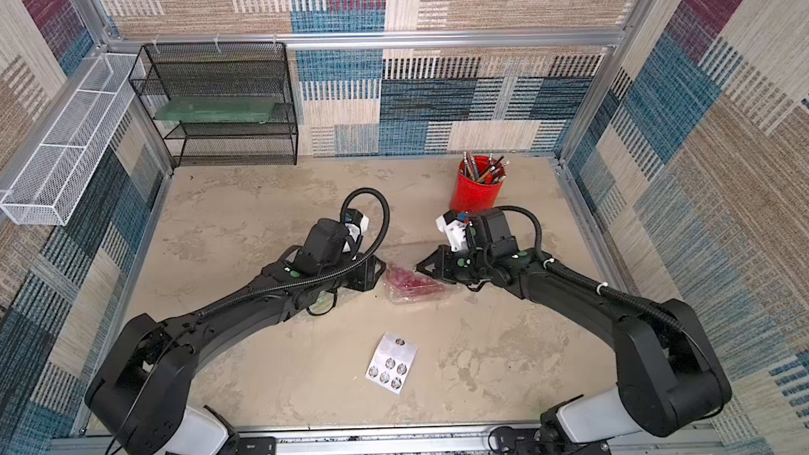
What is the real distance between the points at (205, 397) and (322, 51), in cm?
80.6
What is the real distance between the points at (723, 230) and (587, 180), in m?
0.446
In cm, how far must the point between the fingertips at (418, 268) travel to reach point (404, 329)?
14.1
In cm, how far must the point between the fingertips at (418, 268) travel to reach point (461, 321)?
16.2
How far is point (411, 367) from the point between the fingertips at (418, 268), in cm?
20.0
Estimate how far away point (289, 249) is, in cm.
68.4
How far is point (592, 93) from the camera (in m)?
1.079
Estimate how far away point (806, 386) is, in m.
0.613
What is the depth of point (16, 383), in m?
0.700
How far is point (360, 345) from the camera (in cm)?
88.2
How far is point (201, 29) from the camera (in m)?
0.947
